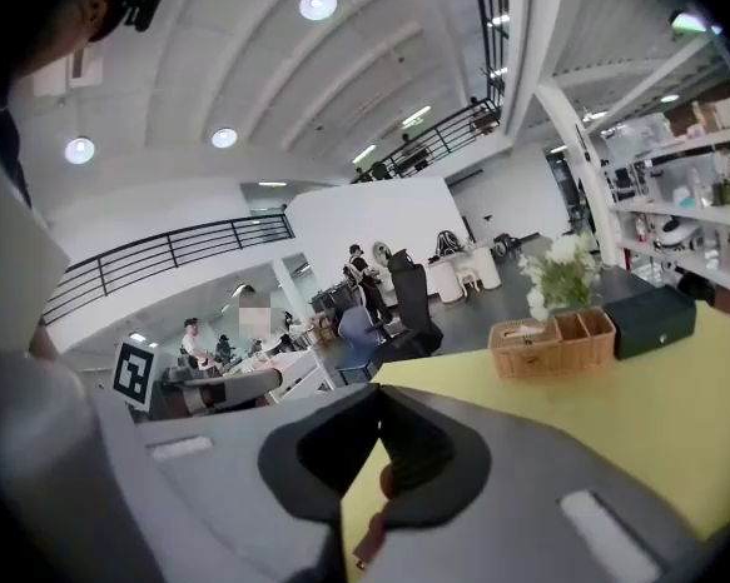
pixel <351, 172> distance to camera:
5.8 m
pixel <321, 242> camera distance:
4.3 m
less depth (pixel <426, 292> vs pixel <393, 155>):
pixel <426, 292>
depth of pixel <413, 145>:
4.1 m
camera range to pixel <283, 245>:
4.6 m
measured depth of pixel <452, 212>:
2.9 m
